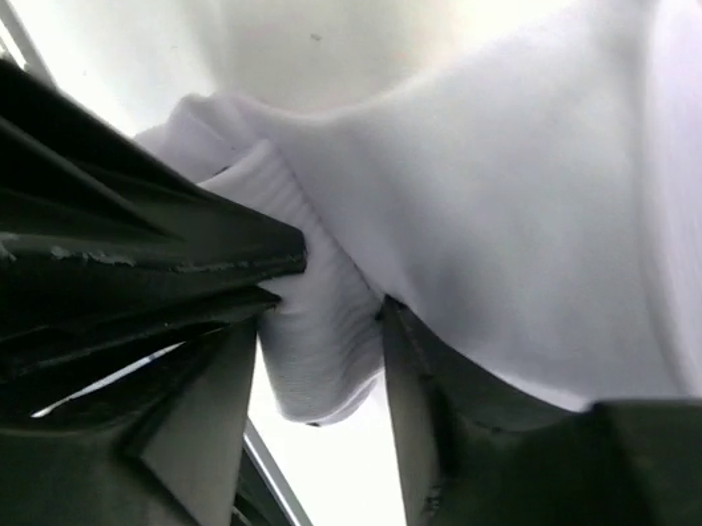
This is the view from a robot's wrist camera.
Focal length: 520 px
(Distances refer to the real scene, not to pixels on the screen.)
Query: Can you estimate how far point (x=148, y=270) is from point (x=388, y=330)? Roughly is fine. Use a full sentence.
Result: The straight-line distance between point (x=388, y=330) and point (x=148, y=270) is 0.07 m.
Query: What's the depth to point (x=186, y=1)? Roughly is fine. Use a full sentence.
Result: Judging by eye, point (x=186, y=1) is 0.14 m from the camera.
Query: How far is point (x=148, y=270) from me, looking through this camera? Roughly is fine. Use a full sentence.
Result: In camera coordinates, point (x=148, y=270) has a depth of 0.09 m.
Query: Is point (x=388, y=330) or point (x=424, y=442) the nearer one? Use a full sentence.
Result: Comparing point (x=388, y=330) with point (x=424, y=442), the nearer to the camera is point (x=424, y=442).
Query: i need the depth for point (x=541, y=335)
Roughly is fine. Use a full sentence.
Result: The camera depth at point (x=541, y=335) is 0.12 m.
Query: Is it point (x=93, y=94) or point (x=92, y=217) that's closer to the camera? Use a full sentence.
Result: In the depth comparison of point (x=93, y=94) and point (x=92, y=217), the closer one is point (x=92, y=217).
